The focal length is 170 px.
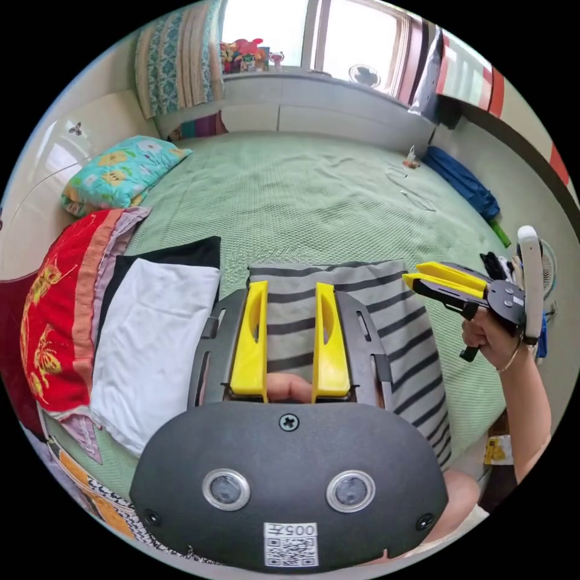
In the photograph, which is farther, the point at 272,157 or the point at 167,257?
the point at 272,157

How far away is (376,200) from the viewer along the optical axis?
531 mm

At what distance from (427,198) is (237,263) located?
3.251 feet

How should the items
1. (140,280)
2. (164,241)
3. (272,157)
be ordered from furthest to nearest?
(272,157), (164,241), (140,280)

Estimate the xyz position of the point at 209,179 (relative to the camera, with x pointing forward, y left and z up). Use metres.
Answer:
(0.542, 0.326, 0.463)

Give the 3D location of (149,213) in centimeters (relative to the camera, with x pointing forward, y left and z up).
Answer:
(43.8, 50.9, 29.0)

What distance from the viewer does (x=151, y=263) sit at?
29.8cm

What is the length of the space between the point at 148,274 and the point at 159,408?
26.5 centimetres

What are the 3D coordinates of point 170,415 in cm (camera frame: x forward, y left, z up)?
(16.5, 17.3, -17.3)

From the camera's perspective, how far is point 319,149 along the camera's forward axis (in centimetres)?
80.5

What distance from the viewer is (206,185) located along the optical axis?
51.6cm

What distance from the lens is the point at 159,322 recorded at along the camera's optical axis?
0.25 m

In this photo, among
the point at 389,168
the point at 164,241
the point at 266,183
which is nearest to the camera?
the point at 164,241

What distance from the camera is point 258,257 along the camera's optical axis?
359 mm

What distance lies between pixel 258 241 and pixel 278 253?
0.199ft

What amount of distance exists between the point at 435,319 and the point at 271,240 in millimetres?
444

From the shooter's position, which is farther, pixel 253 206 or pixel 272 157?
pixel 272 157

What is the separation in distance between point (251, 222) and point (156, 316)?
0.32 metres

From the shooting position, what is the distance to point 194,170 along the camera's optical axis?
0.59 meters

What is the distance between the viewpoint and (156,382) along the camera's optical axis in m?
0.19

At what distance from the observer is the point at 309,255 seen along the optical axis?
1.213 ft

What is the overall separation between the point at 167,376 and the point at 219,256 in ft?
0.81

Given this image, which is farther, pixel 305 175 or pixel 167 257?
pixel 305 175
